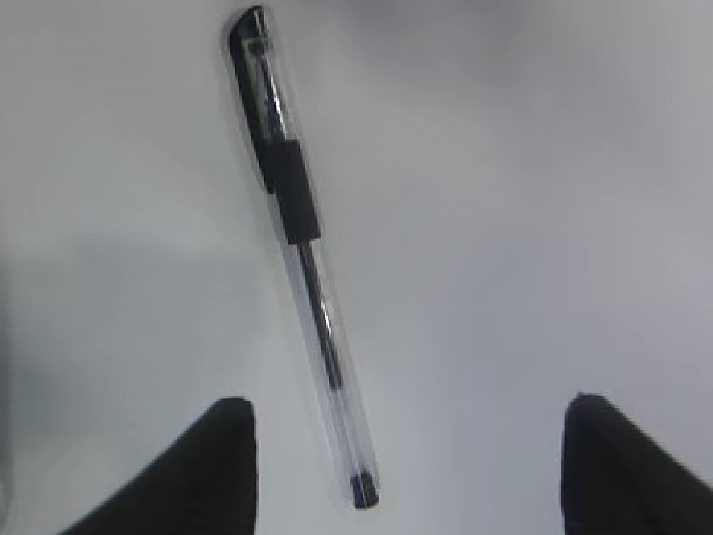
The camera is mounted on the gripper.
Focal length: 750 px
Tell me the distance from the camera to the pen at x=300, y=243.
22.2 centimetres
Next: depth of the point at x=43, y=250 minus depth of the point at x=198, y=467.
12.4 centimetres
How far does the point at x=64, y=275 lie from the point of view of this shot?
22.1 centimetres
